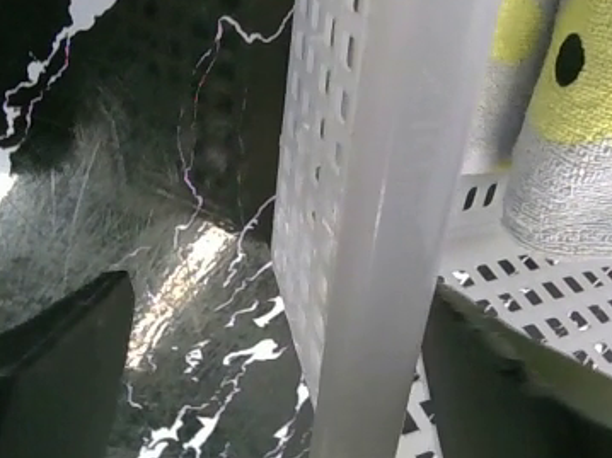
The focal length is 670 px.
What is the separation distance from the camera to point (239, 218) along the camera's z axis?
0.680 feet

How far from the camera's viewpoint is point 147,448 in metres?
0.24

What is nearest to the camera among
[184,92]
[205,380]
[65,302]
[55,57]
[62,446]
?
[62,446]

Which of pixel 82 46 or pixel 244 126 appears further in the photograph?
pixel 244 126

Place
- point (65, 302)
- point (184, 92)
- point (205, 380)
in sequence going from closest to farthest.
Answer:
1. point (65, 302)
2. point (184, 92)
3. point (205, 380)

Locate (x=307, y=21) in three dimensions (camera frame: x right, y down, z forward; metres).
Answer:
(0.000, -0.053, 0.166)

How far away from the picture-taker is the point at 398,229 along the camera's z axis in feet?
0.33

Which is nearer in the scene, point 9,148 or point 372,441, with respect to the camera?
point 372,441

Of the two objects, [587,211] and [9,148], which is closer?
[9,148]

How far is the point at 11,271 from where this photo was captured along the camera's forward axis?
179mm

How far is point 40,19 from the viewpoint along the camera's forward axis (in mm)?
151

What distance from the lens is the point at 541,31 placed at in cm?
19.8

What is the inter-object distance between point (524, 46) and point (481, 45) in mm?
127

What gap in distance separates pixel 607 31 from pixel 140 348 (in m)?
0.17

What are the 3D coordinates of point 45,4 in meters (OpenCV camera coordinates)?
(-0.061, -0.052, 0.150)

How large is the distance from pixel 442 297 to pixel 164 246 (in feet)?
0.33

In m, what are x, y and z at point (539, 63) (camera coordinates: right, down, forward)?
(0.071, -0.051, 0.204)

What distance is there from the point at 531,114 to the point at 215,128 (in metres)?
0.09

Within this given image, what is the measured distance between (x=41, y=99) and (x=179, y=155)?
41 mm

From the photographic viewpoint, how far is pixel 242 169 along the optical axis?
0.652 feet

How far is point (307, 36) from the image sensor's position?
0.17 m

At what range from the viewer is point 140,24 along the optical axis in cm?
16.3
